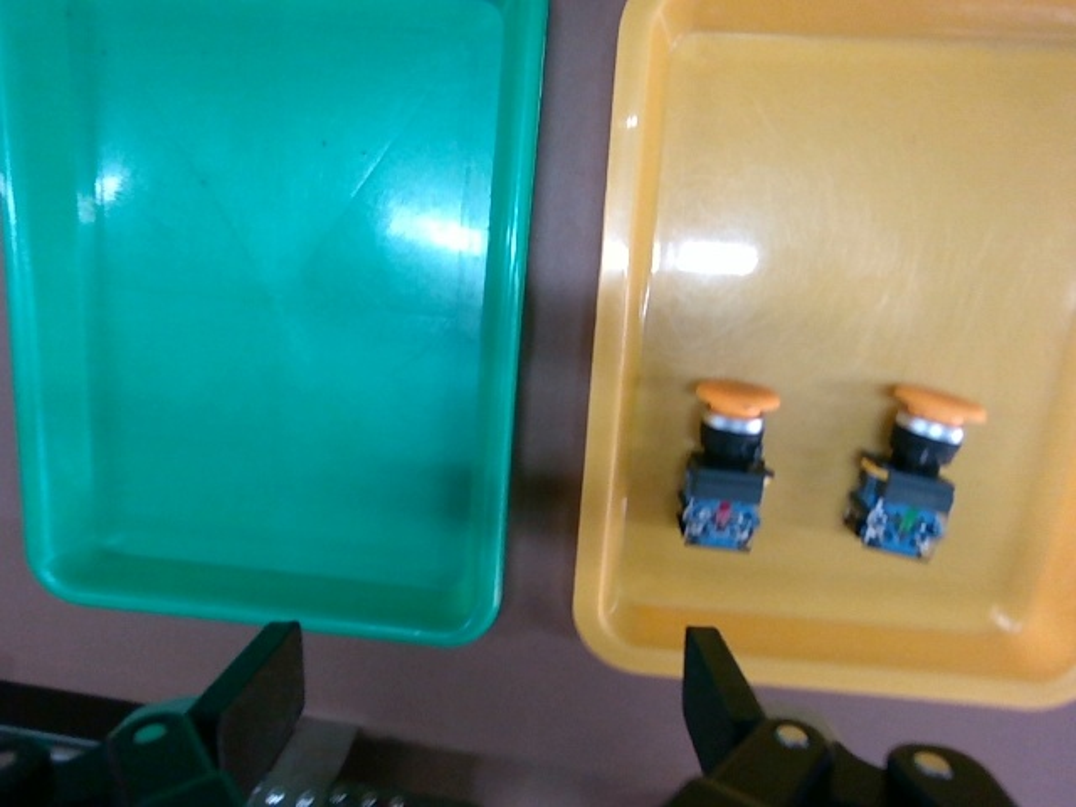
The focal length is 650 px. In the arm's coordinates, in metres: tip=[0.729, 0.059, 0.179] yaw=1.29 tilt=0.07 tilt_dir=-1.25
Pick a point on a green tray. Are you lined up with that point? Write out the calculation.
Green tray: at (266, 200)
Going straight down, the gripper lands at: (538, 467)
Offset right in the picture ≈ -0.133 m
Offset up in the picture ≈ 0.136 m
Picture right, in the arm's axes = (cos(yaw), sin(yaw)) = (cos(1.29), sin(1.29)) = (0.277, 0.961)
Picture up, in the arm's axes = (-sin(yaw), cos(yaw)) = (-0.961, 0.277)
Move = offset right * picture right + offset up * picture up = -0.133 * (0.277, 0.961) + 0.136 * (-0.961, 0.277) = (-0.168, -0.090) m
New position = tip + move = (0.729, 0.059) + (-0.168, -0.090) = (0.561, -0.031) m
Length of the move = sqrt((-0.168)^2 + (-0.090)^2) = 0.191 m
Lined up (within 0.02 m)? 0.191 >= 0.02, so no
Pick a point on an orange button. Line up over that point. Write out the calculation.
Orange button: at (733, 399)
Going straight down, the gripper lands at: (538, 467)
Offset right in the picture ≈ 0.092 m
Offset up in the picture ≈ 0.039 m
Picture right, in the arm's axes = (cos(yaw), sin(yaw)) = (cos(1.29), sin(1.29)) = (0.277, 0.961)
Picture up, in the arm's axes = (-sin(yaw), cos(yaw)) = (-0.961, 0.277)
Move = offset right * picture right + offset up * picture up = 0.092 * (0.277, 0.961) + 0.039 * (-0.961, 0.277) = (-0.012, 0.099) m
New position = tip + move = (0.729, 0.059) + (-0.012, 0.099) = (0.717, 0.158) m
Length of the move = sqrt((-0.012)^2 + 0.099^2) = 0.100 m
Already lined up (within 0.02 m)? 0.100 >= 0.02, so no
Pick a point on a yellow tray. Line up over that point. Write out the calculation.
Yellow tray: at (843, 222)
Going straight down, the gripper lands at: (538, 467)
Offset right in the picture ≈ 0.146 m
Offset up in the picture ≈ 0.121 m
Picture right, in the arm's axes = (cos(yaw), sin(yaw)) = (cos(1.29), sin(1.29)) = (0.277, 0.961)
Picture up, in the arm's axes = (-sin(yaw), cos(yaw)) = (-0.961, 0.277)
Move = offset right * picture right + offset up * picture up = 0.146 * (0.277, 0.961) + 0.121 * (-0.961, 0.277) = (-0.076, 0.174) m
New position = tip + move = (0.729, 0.059) + (-0.076, 0.174) = (0.653, 0.233) m
Length of the move = sqrt((-0.076)^2 + 0.174^2) = 0.190 m
Already lined up (within 0.02 m)? 0.190 >= 0.02, so no
